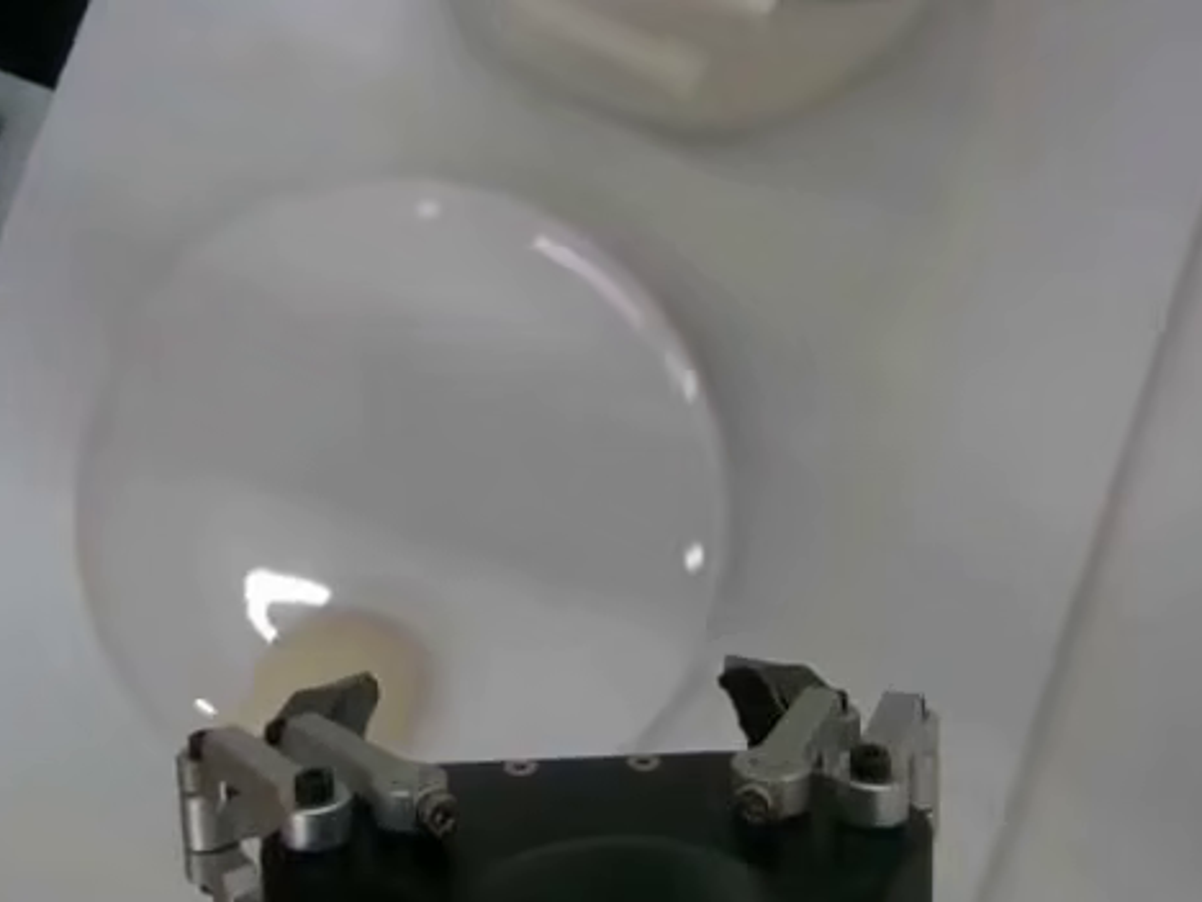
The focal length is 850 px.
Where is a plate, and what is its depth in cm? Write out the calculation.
Position in the image: (401, 476)
Edges: (88, 449), (722, 486)
Apparent span = √((722 - 88)² + (486 - 449)²) = 635 px
Physical span ≈ 31.4 cm
Distance from the camera = focal length · physical span / apparent span = 850 · 31.4 / 635 = 42.0 cm
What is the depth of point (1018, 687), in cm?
45.7
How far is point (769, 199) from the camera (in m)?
0.449
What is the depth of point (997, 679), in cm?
45.6
